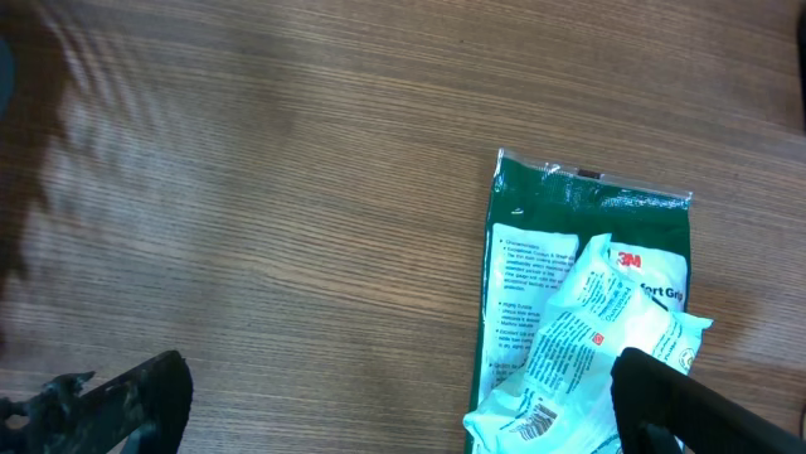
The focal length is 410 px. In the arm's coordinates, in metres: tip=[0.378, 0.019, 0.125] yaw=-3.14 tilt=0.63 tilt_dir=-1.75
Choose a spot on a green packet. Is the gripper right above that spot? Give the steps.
Green packet: at (558, 203)
Where the gripper would land: (370, 328)
Offset right in the picture: about 0.111 m
Offset up in the picture: about 0.074 m
Picture right, in the arm's axes = (cos(yaw), sin(yaw)) = (cos(-3.14), sin(-3.14)) = (-1.000, -0.002)
Picture up, in the arm's axes = (-sin(yaw), cos(yaw)) = (0.002, -1.000)
Move = offset right * picture right + offset up * picture up = 0.111 * (-1.000, -0.002) + 0.074 * (0.002, -1.000) = (-0.111, -0.074) m
Goal = tip + move = (0.378, 0.019) + (-0.111, -0.074) = (0.267, -0.055) m
Distance to move = sqrt((-0.111)^2 + (-0.074)^2) = 0.133 m
Lined up (within 0.02 m)? 0.133 >= 0.02, so no
